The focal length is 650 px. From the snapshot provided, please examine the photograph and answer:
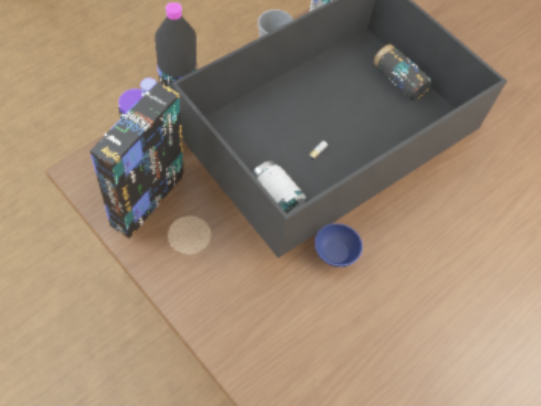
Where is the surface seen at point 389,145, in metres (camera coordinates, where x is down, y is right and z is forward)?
(-0.133, 0.274, 1.544)

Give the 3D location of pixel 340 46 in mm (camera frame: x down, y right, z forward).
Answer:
(-401, 178, 1691)

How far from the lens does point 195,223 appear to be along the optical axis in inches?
55.03

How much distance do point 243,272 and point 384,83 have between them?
0.62 m

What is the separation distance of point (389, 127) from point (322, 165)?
0.655ft

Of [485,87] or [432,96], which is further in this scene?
[432,96]

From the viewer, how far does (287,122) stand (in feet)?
5.10

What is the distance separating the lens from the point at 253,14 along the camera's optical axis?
2862 mm

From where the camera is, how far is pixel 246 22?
2.84 m

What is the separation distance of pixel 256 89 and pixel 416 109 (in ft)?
1.27

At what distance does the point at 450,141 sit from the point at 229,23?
156.4 cm

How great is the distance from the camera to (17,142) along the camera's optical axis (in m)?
2.43

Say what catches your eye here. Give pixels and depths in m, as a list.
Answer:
- bowl (339, 244): 1.401 m
- coaster (189, 235): 1.382 m
- box (140, 159): 1.217 m
- jar (279, 186): 1.372 m

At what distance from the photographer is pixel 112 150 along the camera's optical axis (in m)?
1.14

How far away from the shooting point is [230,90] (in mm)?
1532

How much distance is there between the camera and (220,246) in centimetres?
138.0
